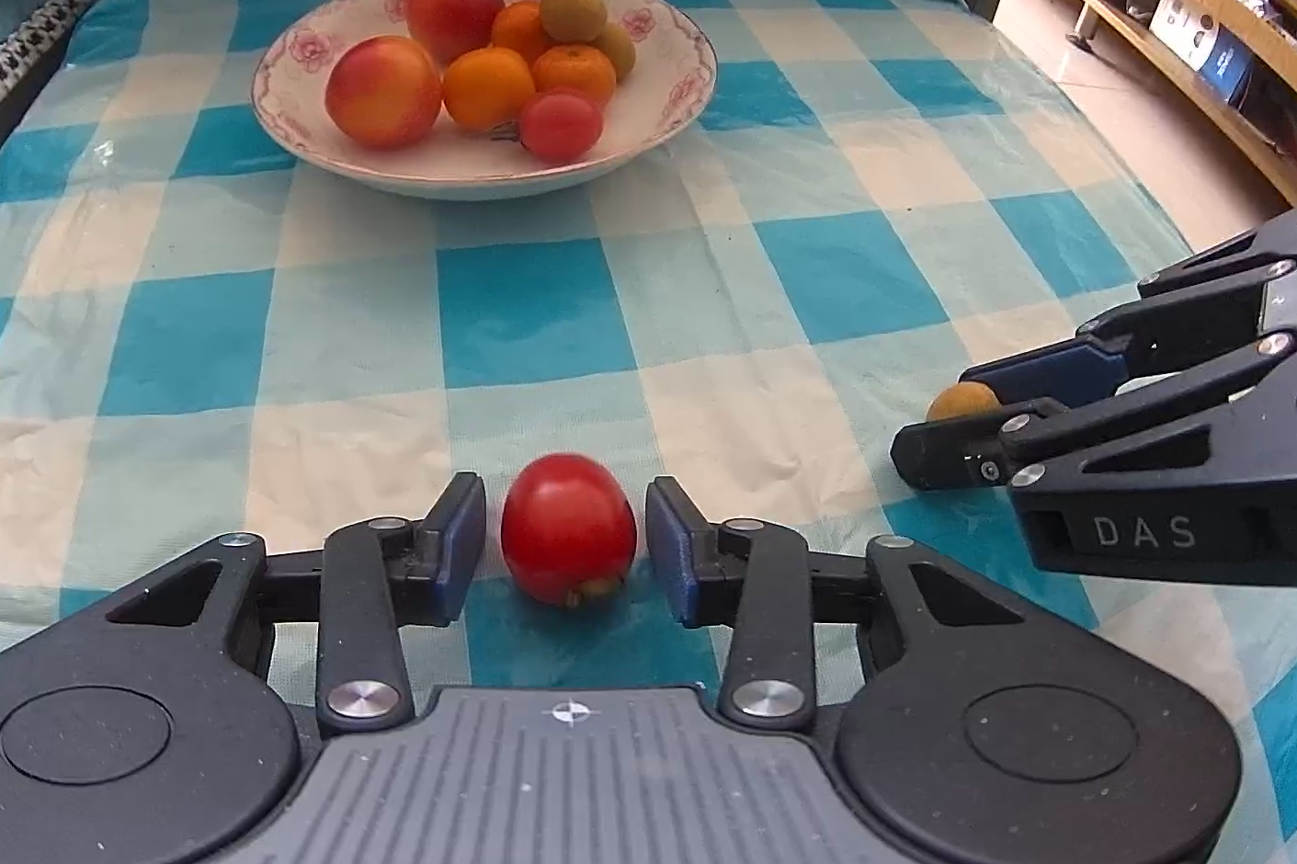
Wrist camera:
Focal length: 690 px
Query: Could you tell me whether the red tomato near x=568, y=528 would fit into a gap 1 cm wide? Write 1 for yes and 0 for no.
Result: 0
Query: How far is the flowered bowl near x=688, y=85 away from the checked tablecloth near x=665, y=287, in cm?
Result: 9 cm
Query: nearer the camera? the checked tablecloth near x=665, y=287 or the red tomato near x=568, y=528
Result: the red tomato
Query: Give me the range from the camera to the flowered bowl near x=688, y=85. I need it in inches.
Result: 10 in
